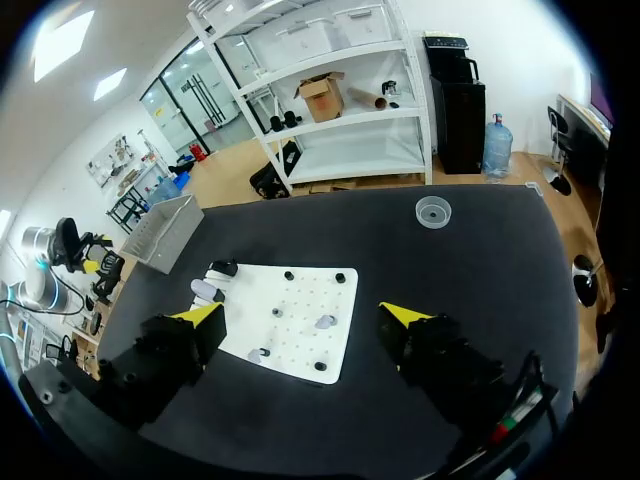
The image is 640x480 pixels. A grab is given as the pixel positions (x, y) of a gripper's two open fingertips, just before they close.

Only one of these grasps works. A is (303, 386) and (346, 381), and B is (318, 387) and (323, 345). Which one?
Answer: B

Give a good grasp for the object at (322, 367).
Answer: [[322, 354], [322, 379]]

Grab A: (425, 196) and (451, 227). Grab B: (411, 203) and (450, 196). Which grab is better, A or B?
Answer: A

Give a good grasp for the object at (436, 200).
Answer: [[409, 209], [456, 215]]

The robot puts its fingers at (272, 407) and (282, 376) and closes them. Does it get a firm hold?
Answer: No

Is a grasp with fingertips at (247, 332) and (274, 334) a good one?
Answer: No

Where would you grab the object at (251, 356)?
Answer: [[251, 346], [275, 369]]

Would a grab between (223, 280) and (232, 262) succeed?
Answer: Yes

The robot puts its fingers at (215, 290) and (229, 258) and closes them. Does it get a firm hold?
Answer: No

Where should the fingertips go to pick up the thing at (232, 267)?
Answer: [[211, 273], [246, 265]]

